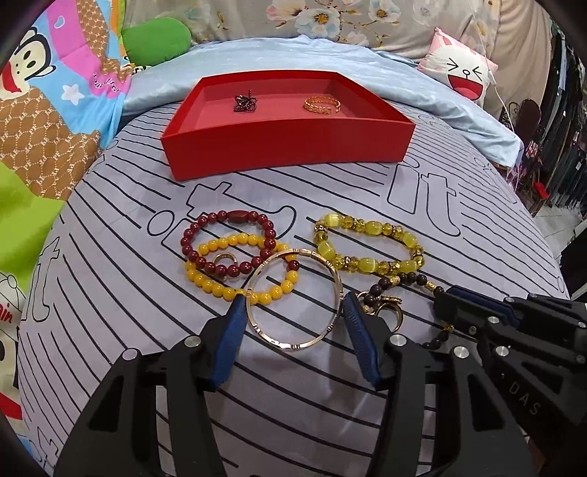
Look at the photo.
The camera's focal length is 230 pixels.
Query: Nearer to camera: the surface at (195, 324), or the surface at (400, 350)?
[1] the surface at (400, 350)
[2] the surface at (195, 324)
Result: [1] the surface at (400, 350)
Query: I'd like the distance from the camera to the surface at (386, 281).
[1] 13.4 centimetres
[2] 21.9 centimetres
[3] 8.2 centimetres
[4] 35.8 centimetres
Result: [1] 13.4 centimetres
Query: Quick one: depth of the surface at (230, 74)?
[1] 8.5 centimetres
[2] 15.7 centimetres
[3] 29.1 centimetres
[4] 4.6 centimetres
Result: [3] 29.1 centimetres
